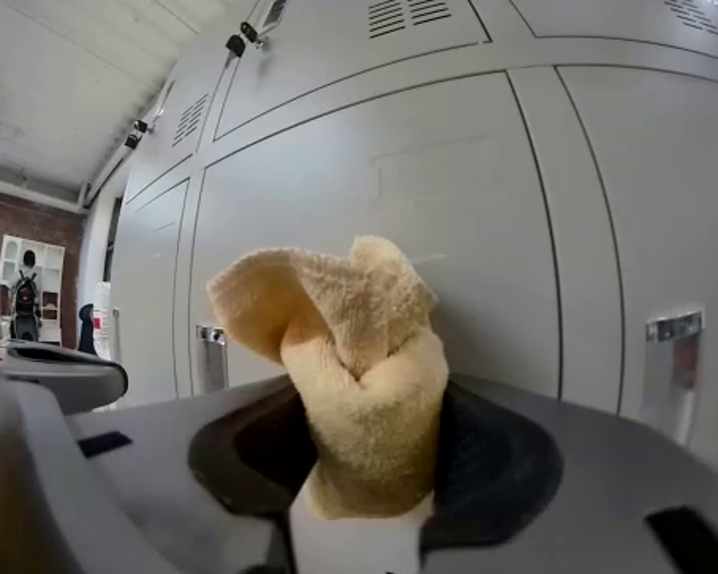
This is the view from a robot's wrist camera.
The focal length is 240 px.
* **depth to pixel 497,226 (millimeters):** 95
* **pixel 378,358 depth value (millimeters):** 72
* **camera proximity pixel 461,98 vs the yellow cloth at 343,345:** yellow cloth at 343,345
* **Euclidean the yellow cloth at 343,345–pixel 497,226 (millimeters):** 83
